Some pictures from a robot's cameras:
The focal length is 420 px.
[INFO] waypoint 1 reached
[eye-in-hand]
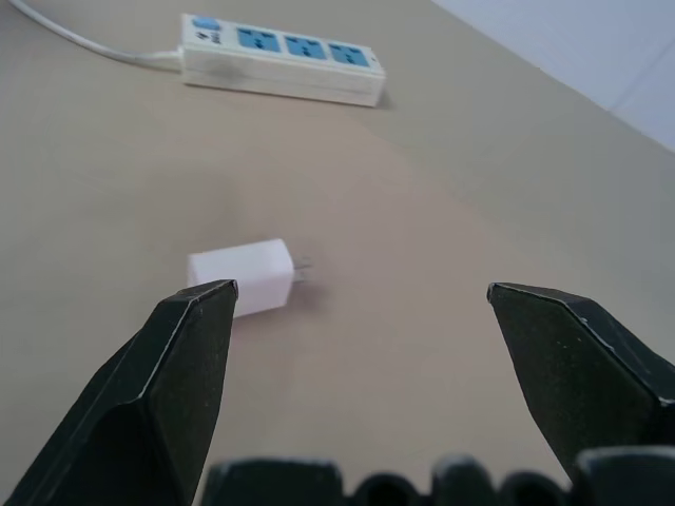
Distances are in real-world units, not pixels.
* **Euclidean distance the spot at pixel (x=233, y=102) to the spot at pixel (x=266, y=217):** 13.3 cm
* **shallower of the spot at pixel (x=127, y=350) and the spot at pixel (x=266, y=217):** the spot at pixel (x=127, y=350)
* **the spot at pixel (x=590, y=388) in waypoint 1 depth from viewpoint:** 6.8 cm
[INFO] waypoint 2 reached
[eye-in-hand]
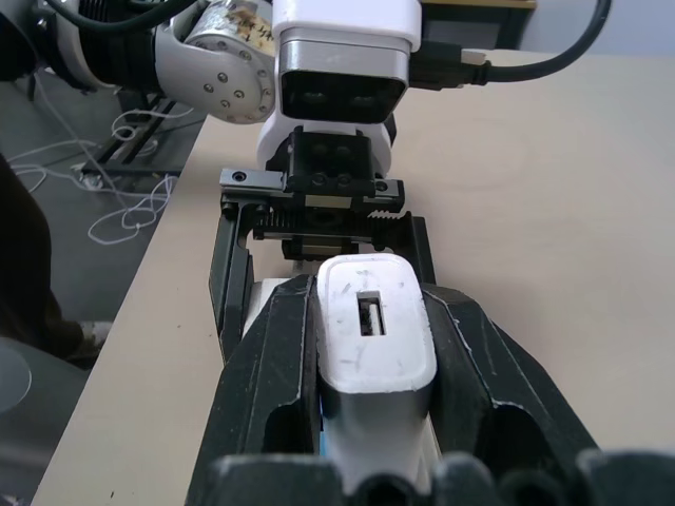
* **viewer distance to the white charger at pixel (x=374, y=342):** 8.0 cm
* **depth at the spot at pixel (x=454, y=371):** 6.9 cm
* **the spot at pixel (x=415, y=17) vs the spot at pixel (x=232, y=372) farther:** the spot at pixel (x=415, y=17)
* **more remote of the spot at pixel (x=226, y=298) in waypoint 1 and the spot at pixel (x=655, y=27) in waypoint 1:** the spot at pixel (x=655, y=27) in waypoint 1
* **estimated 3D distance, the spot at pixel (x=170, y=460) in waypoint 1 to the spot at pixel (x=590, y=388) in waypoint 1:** 6.8 cm
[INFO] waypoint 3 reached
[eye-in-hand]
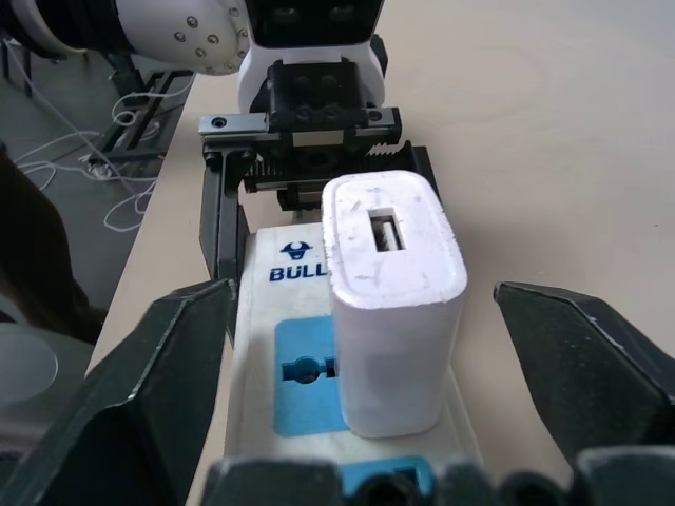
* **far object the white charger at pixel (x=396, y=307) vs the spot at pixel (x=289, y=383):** the spot at pixel (x=289, y=383)
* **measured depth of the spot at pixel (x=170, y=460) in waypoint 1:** 6.3 cm
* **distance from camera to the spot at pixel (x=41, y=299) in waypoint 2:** 79.5 cm
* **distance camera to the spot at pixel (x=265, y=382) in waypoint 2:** 6.1 cm
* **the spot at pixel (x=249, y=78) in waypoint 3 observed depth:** 17.2 cm
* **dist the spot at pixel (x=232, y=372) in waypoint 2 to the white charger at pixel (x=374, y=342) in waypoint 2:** 2.9 cm
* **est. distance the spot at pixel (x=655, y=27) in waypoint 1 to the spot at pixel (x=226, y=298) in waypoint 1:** 65.2 cm
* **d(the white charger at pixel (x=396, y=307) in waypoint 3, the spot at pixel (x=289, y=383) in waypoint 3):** 4.7 cm
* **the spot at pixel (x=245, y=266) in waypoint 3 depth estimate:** 14.9 cm
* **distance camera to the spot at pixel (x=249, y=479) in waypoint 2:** 4.8 cm
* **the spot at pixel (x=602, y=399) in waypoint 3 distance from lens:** 6.7 cm
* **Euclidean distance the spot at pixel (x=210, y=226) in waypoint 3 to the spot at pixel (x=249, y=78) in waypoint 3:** 6.7 cm
